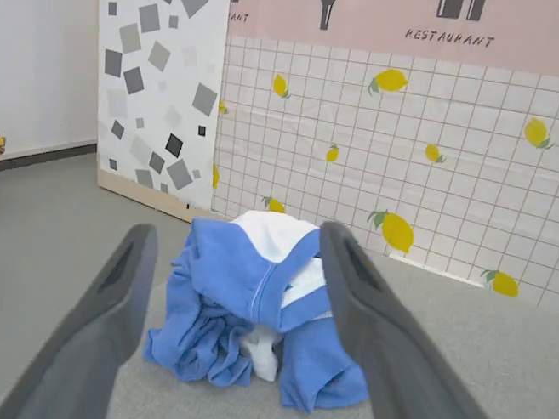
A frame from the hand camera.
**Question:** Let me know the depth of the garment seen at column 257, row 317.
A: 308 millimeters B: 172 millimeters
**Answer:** A: 308 millimeters

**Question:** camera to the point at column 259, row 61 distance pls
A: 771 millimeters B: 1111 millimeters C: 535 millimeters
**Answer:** B: 1111 millimeters

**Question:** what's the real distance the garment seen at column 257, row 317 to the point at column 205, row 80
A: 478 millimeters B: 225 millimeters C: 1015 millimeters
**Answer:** C: 1015 millimeters

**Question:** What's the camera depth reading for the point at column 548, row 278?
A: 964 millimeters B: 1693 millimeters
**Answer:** A: 964 millimeters

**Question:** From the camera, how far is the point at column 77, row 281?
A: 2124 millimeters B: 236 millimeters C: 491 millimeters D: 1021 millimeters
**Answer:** D: 1021 millimeters

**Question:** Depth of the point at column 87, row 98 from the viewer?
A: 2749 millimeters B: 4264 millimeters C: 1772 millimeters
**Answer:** C: 1772 millimeters

